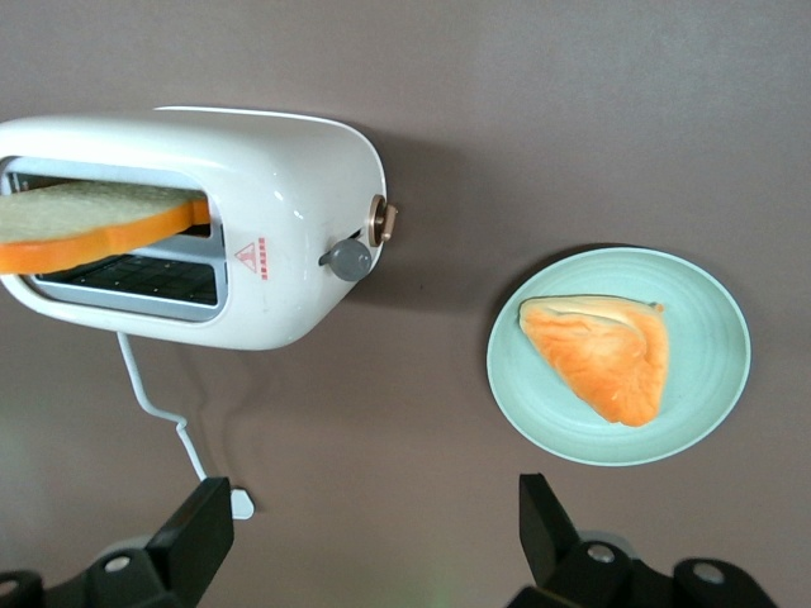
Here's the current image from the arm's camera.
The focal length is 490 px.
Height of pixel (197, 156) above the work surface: 0.16m
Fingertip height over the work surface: 0.28m
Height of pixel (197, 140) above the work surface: 0.15m
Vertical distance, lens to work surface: 0.40m
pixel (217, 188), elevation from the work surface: 0.16m
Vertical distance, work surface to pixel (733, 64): 0.00m
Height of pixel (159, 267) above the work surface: 0.13m
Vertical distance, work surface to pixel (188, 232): 0.15m
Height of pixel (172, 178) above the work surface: 0.16m
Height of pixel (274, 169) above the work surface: 0.15m
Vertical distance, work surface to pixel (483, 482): 0.00m
